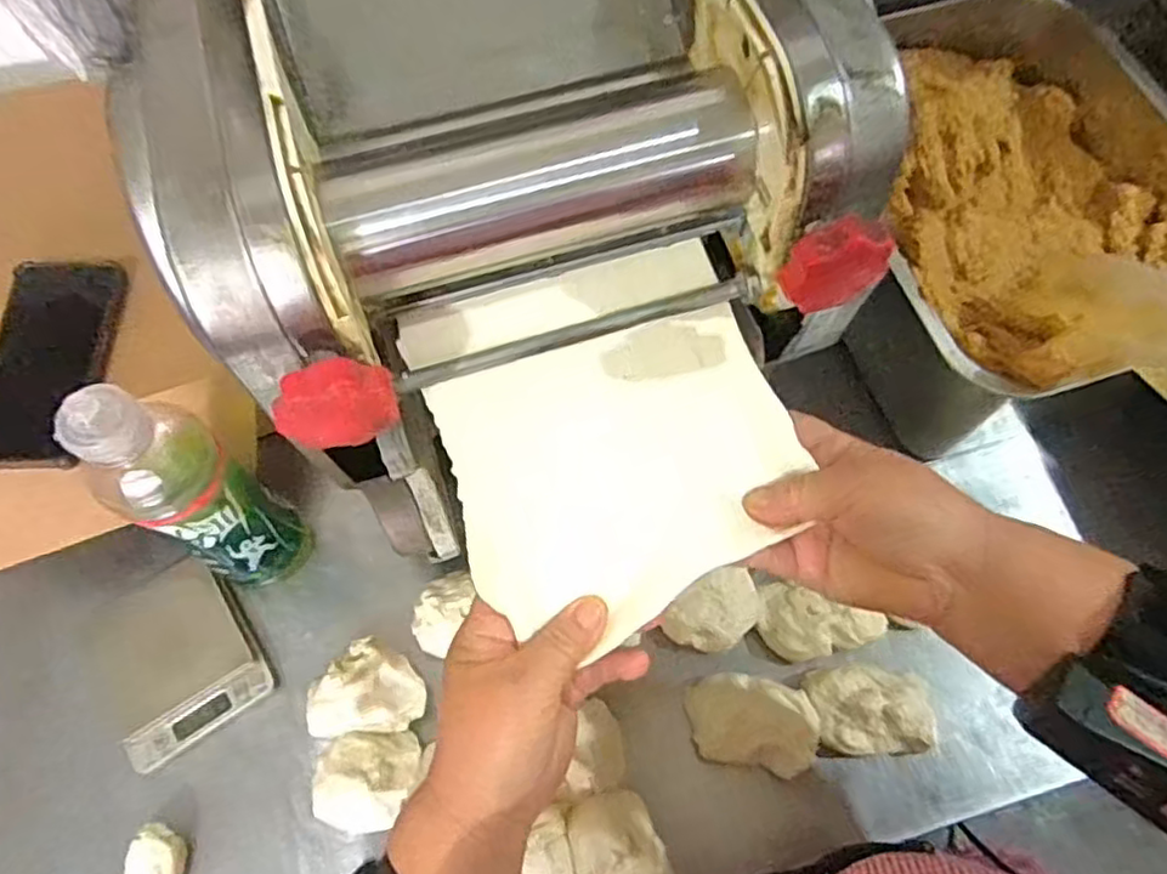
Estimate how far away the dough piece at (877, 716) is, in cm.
52.2
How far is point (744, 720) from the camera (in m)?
0.501
